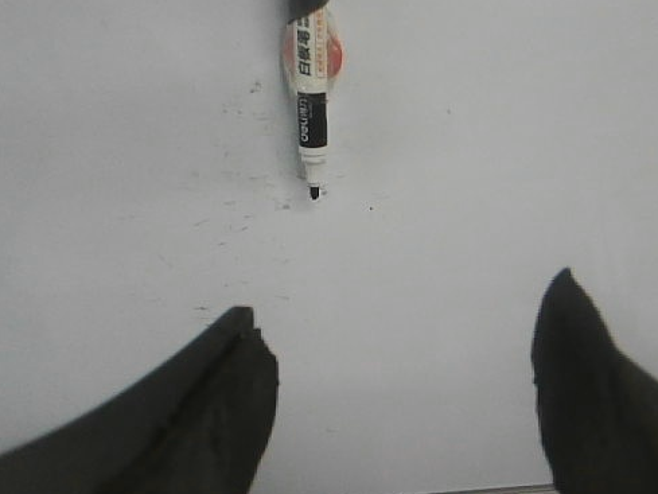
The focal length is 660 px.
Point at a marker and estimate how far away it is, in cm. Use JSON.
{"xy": [312, 47], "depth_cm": 31.0}
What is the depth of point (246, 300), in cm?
38.4
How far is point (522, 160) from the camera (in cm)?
36.5
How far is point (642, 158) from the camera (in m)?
0.369
